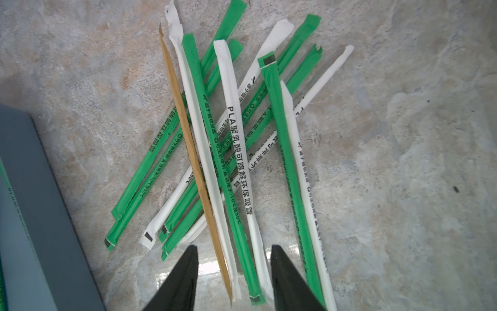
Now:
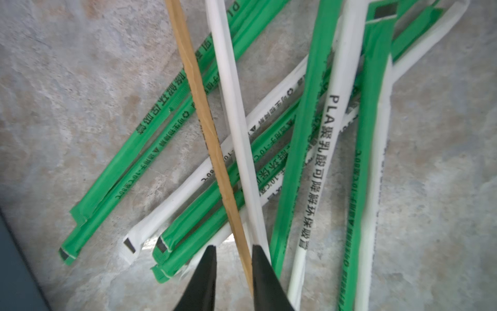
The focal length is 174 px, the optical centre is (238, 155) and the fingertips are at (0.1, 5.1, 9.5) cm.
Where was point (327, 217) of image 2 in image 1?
[286, 196]
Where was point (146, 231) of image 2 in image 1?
[158, 222]
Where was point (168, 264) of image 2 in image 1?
[169, 242]
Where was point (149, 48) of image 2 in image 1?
[157, 100]
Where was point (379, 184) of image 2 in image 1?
[302, 167]
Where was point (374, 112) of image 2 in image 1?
[284, 120]
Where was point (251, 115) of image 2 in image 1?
[215, 128]
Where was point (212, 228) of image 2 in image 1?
[196, 212]
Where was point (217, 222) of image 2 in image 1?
[199, 207]
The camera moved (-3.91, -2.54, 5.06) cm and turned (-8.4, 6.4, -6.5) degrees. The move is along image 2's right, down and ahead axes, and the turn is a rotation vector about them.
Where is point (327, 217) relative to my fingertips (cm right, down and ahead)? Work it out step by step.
Match in image 1: (286, 196)
Lens distortion: small
With the camera's turn undone = (286, 196) rotated by (8.4, -6.4, 6.5) degrees = (261, 173)
Disparity in x = 261 - 327 = -66 px
Pixels from centre = 261 - 238 = 23 px
Depth = (focal length * move right - pixels from centre * move ahead) / disparity = (174 * (-3.91) - 23 * 5.06) / (-66) = (-680.34 - 116.38) / (-66) = -796.72 / (-66) = 12.1 cm
Right of the camera ≈ 6.2 cm
Down from the camera ≈ 4.0 cm
Offset = (right, down, depth) - fingertips = (6.2, 4.0, 12.1) - (0.1, 5.1, 9.5) = (6.1, -1.1, 2.6) cm
Is that point where the fingertips would close? no
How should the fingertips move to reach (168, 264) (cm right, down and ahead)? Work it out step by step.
Match in image 1: (169, 242)
Lens distortion: small
With the camera's turn undone = (169, 242) rotated by (8.4, -6.4, 6.5) degrees = (142, 207)
Disparity in y = 207 - 264 = -57 px
Pixels from centre = 207 - 155 = 52 px
Depth = (focal length * move down - pixels from centre * move ahead) / disparity = (174 * (-2.54) - 52 * 5.06) / (-57) = (-441.96 - 263.12) / (-57) = -705.08 / (-57) = 12.4 cm
Right of the camera ≈ -5.0 cm
Down from the camera ≈ 7.2 cm
Offset = (right, down, depth) - fingertips = (-5.0, 7.2, 12.4) - (0.1, 5.1, 9.5) = (-5.1, 2.1, 2.9) cm
Is that point where the fingertips would close? no
